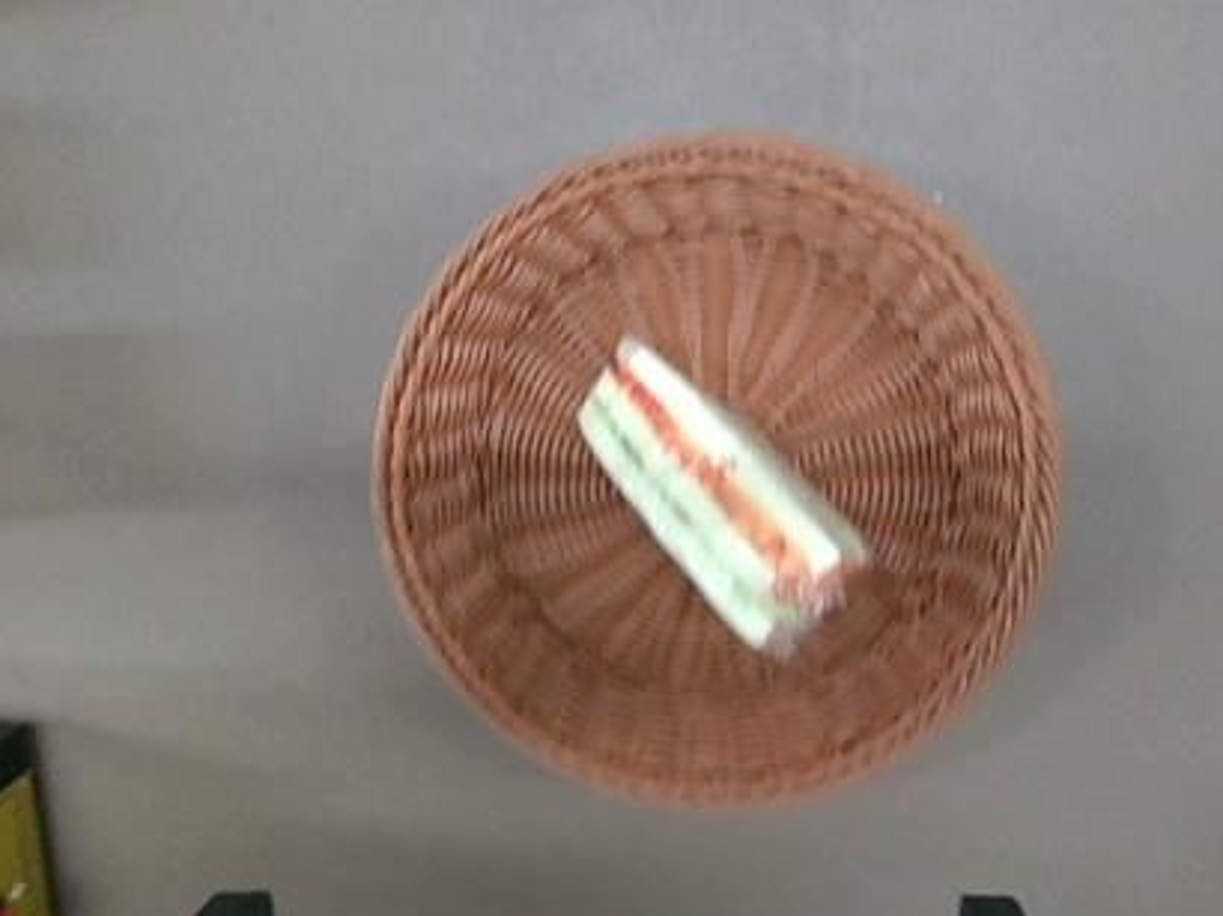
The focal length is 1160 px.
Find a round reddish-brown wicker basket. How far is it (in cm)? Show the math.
Position in the image: (944, 586)
Edges: (374, 468), (1060, 468)
Size in the image = 1060 - 374 = 686 px
Actual size: about 29.2 cm
Depth = focal length * actual size / size in the image = 1160 * 29.2 / 686 = 49.4 cm
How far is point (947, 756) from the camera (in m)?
0.585
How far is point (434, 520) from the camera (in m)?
0.517
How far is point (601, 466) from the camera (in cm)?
53.0
